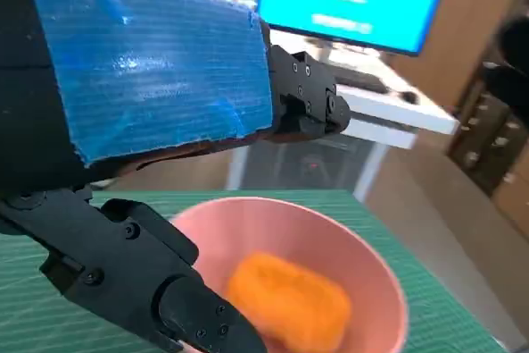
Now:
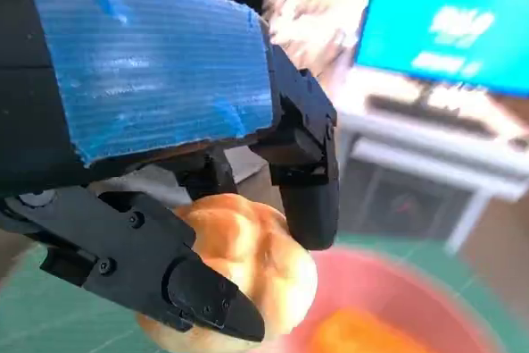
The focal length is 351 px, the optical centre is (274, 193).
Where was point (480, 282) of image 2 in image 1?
[379, 222]
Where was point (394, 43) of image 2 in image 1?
[293, 0]
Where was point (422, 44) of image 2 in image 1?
[319, 2]
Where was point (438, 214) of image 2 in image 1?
[344, 168]
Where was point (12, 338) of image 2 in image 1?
out of view
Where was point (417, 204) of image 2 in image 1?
[324, 160]
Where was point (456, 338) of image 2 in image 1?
[359, 270]
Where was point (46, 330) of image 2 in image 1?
out of view
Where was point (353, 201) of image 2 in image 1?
[266, 163]
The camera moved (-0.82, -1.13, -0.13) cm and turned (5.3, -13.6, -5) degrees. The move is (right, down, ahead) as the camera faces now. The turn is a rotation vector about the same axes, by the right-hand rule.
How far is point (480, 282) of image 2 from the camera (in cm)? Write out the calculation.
Same point in image 1: (379, 222)
Lens distortion: small
With the camera's turn undone = (379, 222) rotated by (-5.3, 13.6, 5) degrees = (476, 274)
Parallax in y = 274 − 282 = -8 px, too small to triangulate
Estimated depth ≈ 47.7 cm
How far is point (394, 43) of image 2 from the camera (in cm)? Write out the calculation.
Same point in image 1: (293, 0)
Lens distortion: small
With the camera's turn undone = (293, 0) rotated by (-5.3, 13.6, 5) degrees = (392, 39)
Parallax in y = 39 − 43 = -4 px, too small to triangulate
Estimated depth ≈ 105.9 cm
